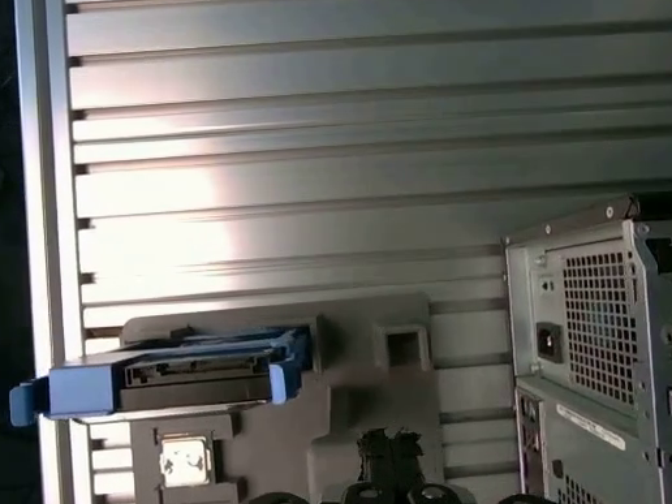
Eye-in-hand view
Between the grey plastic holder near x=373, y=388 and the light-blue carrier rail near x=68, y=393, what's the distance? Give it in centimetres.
20.6 cm
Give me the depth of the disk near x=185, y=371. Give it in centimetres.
21.7 cm
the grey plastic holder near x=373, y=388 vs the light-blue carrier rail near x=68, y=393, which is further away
The grey plastic holder
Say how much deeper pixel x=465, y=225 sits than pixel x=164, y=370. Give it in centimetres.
15.6 cm
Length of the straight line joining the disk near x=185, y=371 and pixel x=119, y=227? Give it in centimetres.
19.8 cm
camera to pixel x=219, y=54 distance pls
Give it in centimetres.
38.5 cm
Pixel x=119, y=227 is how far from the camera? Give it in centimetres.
37.8 cm
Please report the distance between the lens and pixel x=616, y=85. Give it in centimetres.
37.9 cm
